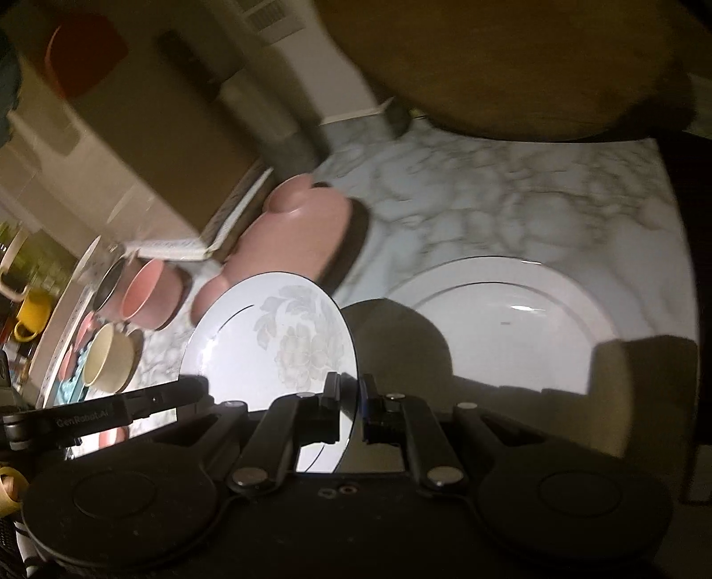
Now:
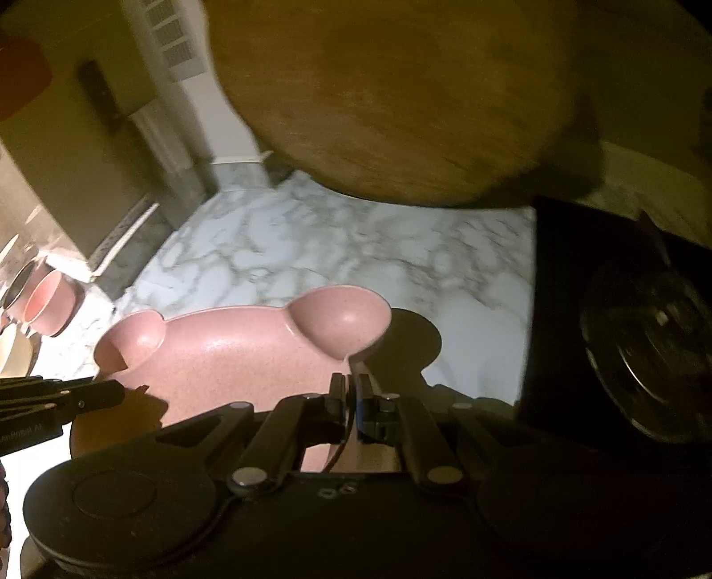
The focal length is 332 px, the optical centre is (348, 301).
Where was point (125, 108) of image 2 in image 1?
[219, 73]
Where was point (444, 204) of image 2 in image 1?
[579, 137]
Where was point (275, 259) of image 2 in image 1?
[427, 204]
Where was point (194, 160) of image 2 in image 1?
[300, 124]
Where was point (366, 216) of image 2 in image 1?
[508, 154]
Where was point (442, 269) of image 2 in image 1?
[600, 197]
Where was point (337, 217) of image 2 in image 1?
[480, 158]
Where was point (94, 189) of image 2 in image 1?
[198, 159]
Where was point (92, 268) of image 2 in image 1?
[207, 243]
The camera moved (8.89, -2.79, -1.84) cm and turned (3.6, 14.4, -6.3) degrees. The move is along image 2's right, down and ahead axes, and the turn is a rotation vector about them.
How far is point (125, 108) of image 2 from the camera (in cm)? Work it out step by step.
Match in image 1: (219, 73)
Lens distortion: too large to triangulate
Estimated depth ≈ 30.9 cm
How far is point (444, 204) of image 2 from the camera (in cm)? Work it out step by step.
Match in image 1: (579, 137)
Lens distortion: too large to triangulate
Estimated depth ≈ 35.6 cm
